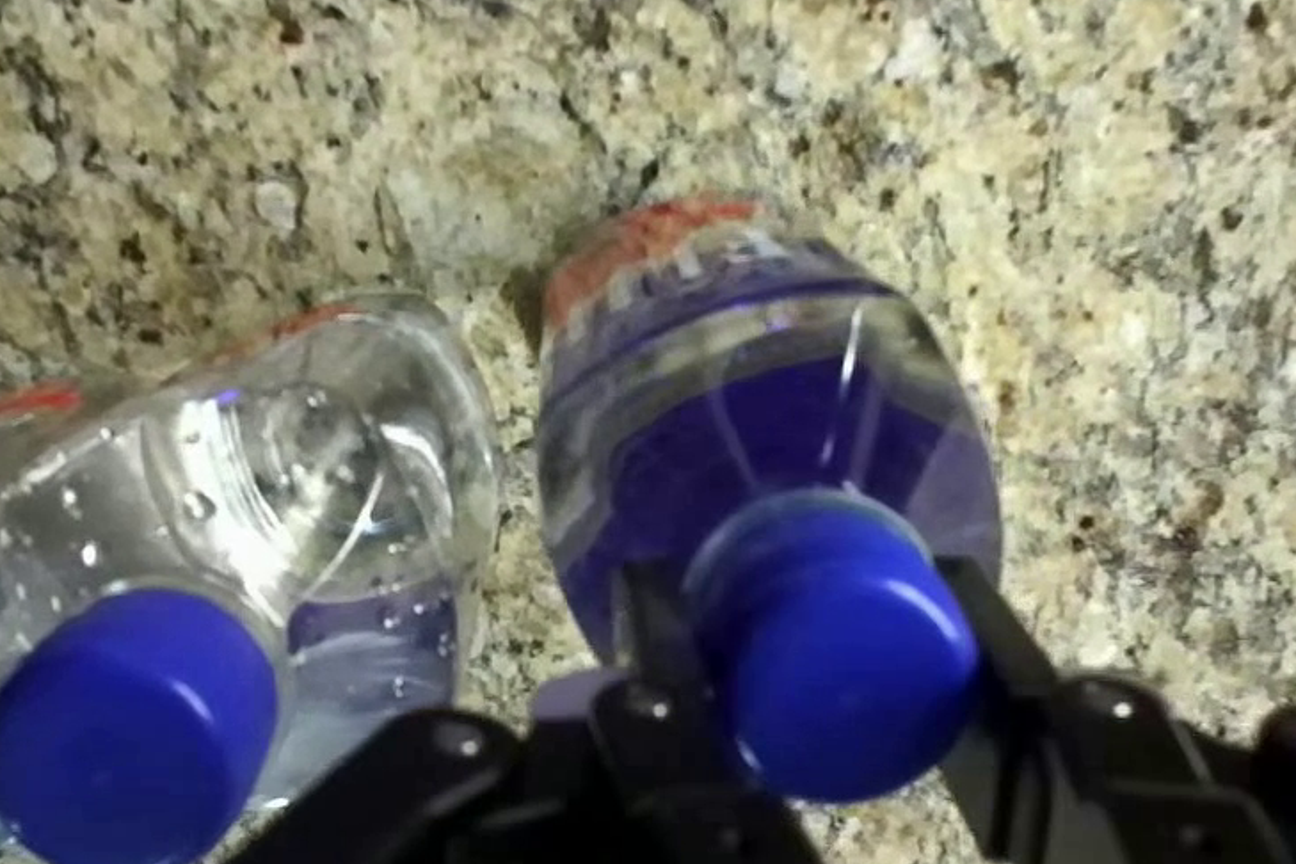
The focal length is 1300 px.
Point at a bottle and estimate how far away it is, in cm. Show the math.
Position in the image: (760, 441)
Edges: (541, 499), (996, 499)
Size in pixels = 996 - 541 = 455 px
Physical size ≈ 6.7 cm
Distance from the camera = focal length * physical size / size in pixels = 1300 * 6.7 / 455 = 19.1 cm
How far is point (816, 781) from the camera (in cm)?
14.6
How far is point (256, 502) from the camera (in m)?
0.18
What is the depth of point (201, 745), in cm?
14.3
